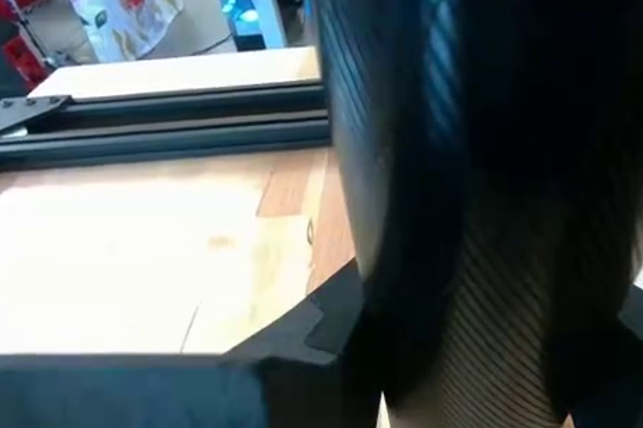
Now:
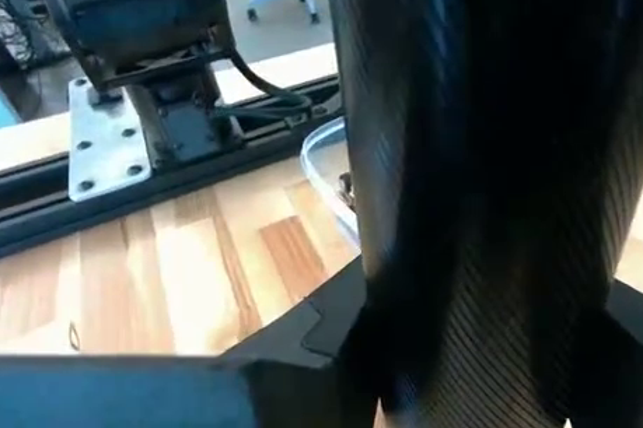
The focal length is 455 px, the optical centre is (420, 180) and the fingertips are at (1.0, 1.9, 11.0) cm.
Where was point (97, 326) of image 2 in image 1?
[328, 229]
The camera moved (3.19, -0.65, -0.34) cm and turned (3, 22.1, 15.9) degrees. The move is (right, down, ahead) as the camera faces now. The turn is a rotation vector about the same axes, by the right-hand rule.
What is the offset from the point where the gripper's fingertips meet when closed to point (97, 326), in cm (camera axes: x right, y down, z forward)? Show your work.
Same point in image 1: (328, 229)
Lens distortion: too large to triangulate
Depth ≈ 25.7 cm
Right of the camera ≈ -18.5 cm
Down from the camera ≈ 8.4 cm
From the fingertips = (right, down, depth) - fingertips = (-18.5, 8.4, 25.7) - (1.0, 1.9, 11.0) = (-19.5, 6.5, 14.7) cm
If I closed now, would that point be between the fingertips? no
